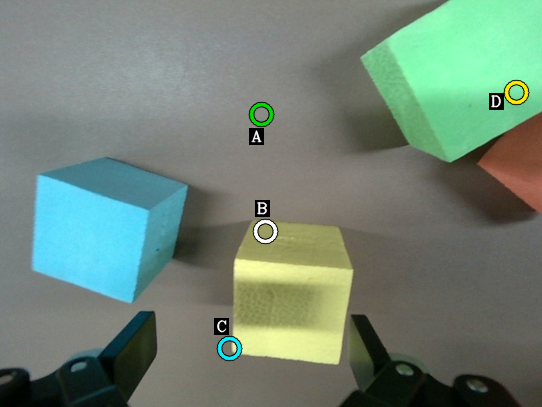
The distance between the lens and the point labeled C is 26 centimeters.
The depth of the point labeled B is 20 centimeters.
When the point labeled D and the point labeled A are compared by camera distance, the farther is the point labeled A.
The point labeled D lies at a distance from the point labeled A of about 13 centimeters.
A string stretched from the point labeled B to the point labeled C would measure 11 centimeters.
